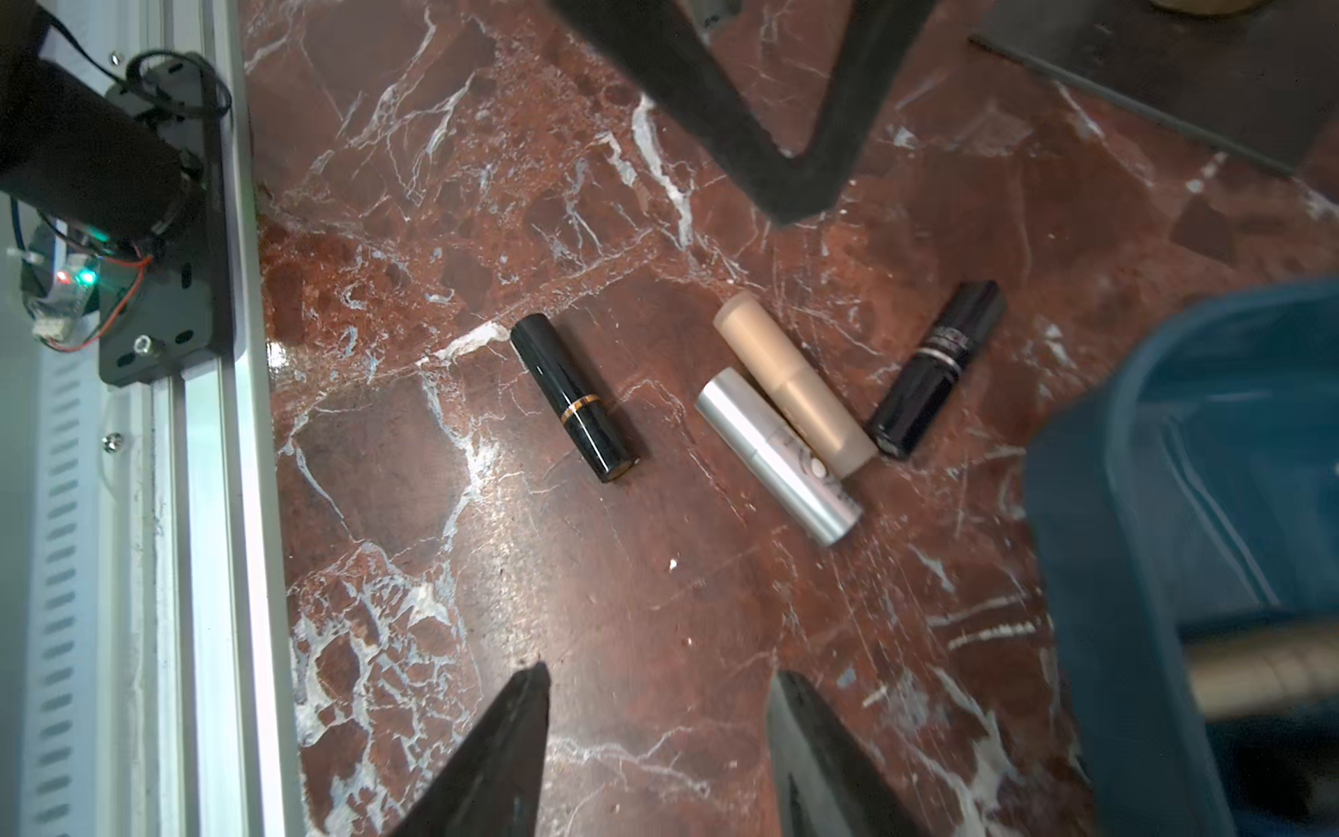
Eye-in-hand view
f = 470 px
I need the length of the silver lipstick. Answer: The estimated length of the silver lipstick is 0.076 metres.
Depth of the silver lipstick from the viewer? Answer: The camera is separated from the silver lipstick by 0.191 metres.
The silver lipstick width? Answer: The silver lipstick is approximately 0.022 metres in width.
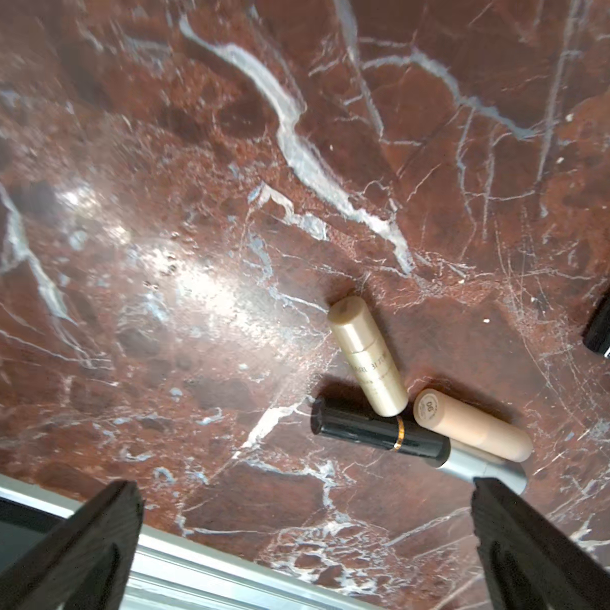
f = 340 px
Depth of the beige tube seen at [358, 335] from the viewer? Answer: The camera is separated from the beige tube seen at [358, 335] by 0.153 metres.
The beige tube seen at [358, 335] width? Answer: The beige tube seen at [358, 335] is approximately 0.019 metres in width.
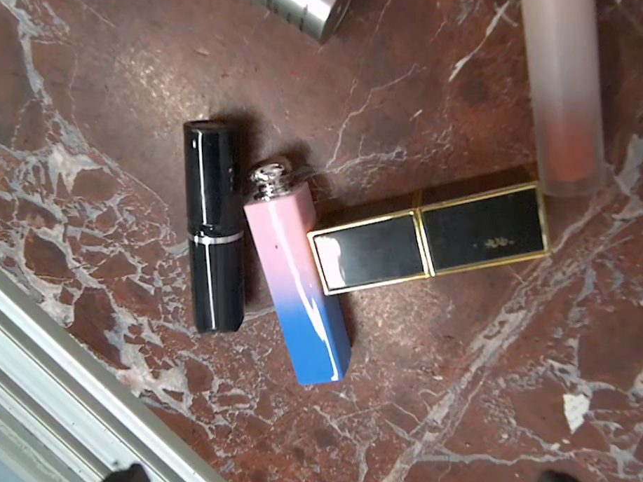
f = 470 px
Depth of the lipstick seen at [208, 136] from the viewer? Answer: The camera is separated from the lipstick seen at [208, 136] by 0.163 metres.
The lipstick seen at [208, 136] width? Answer: The lipstick seen at [208, 136] is approximately 0.019 metres in width.
